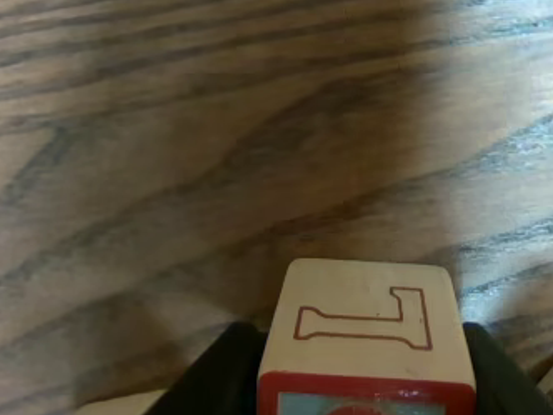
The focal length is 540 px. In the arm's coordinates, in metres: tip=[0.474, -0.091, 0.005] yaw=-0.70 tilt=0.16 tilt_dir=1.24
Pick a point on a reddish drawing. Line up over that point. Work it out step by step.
Reddish drawing: at (403, 327)
Going straight down, the gripper lands at: (339, 352)
Error right in the picture: about 0.010 m
Error up in the picture: about 0.013 m
Picture right, in the arm's axes = (cos(yaw), sin(yaw)) = (cos(-0.70), sin(-0.70)) = (0.765, -0.644)
Picture up, in the arm's axes = (-sin(yaw), cos(yaw)) = (0.644, 0.765)
Move = error right * picture right + error up * picture up = 0.010 * (0.765, -0.644) + 0.013 * (0.644, 0.765) = (0.016, 0.004) m
Goal = tip + move = (0.474, -0.091) + (0.016, 0.004) = (0.490, -0.087) m
Length of the move = sqrt(0.016^2 + 0.004^2) = 0.016 m
Lined up before moving (within 0.02 m)? 0.016 < 0.02, so yes
